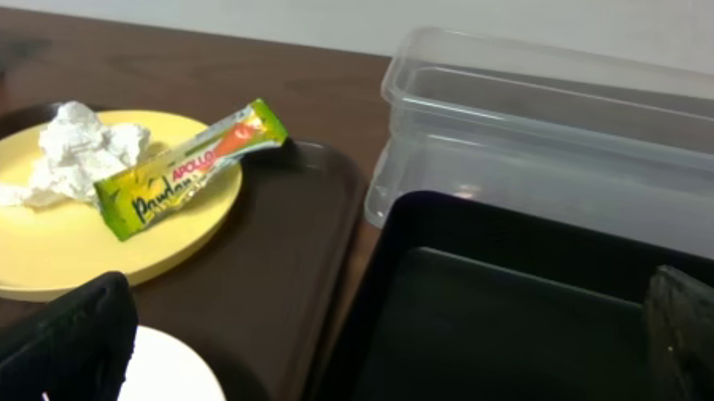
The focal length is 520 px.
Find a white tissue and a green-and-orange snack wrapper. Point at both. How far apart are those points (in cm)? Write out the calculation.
White tissue: at (91, 150), depth ≈ 34.3 cm
Green-and-orange snack wrapper: at (148, 191), depth ≈ 34.0 cm
Gap in the image plane ≈ 4.8 cm
Depth gap = 34.3 - 34.0 = 0.3 cm
Distance = √(gap in the image plane² + depth gap²) = √(4.8² + 0.3²) = 4.8 cm
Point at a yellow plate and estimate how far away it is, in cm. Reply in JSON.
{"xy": [24, 253], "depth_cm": 30.5}
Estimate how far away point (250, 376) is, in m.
0.26
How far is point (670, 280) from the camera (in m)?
0.09
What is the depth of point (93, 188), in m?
0.34
